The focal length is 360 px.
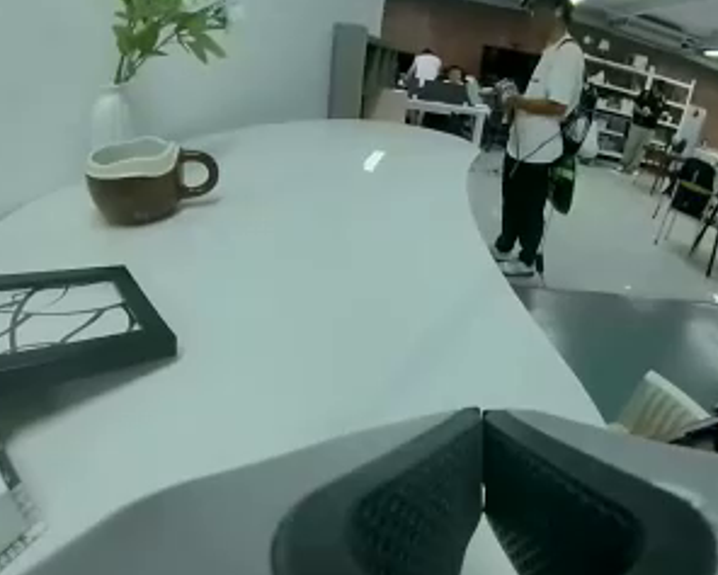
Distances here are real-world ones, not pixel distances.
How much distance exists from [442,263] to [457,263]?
1.5cm

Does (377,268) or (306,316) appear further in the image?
(377,268)

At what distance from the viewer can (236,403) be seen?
8.19 inches

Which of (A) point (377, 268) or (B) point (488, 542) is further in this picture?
(A) point (377, 268)

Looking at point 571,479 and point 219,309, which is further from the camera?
point 219,309

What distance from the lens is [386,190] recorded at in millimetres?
496

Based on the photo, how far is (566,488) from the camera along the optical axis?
0.210 ft

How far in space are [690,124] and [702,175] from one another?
203.4 cm

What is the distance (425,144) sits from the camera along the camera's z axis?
0.761 meters

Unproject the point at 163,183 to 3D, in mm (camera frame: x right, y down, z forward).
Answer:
(-200, -98, 362)

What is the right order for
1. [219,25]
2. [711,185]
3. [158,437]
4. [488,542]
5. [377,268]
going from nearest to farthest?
[488,542] < [158,437] < [377,268] < [219,25] < [711,185]

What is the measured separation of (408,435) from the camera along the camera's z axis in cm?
8.9

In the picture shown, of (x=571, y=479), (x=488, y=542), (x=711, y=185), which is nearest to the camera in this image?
(x=571, y=479)

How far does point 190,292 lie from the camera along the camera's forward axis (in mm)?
289

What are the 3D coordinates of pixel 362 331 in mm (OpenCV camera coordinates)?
(2, 30, 260)

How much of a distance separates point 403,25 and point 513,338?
17.248 ft

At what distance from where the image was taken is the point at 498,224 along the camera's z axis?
2606mm

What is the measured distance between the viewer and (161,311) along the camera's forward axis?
0.881 feet

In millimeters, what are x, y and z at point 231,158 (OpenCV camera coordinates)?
(-209, -196, 575)

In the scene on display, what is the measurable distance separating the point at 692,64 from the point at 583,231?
133.98 inches

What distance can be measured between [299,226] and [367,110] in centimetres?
156.2

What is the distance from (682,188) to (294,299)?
336.8cm

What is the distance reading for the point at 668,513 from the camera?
0.141ft
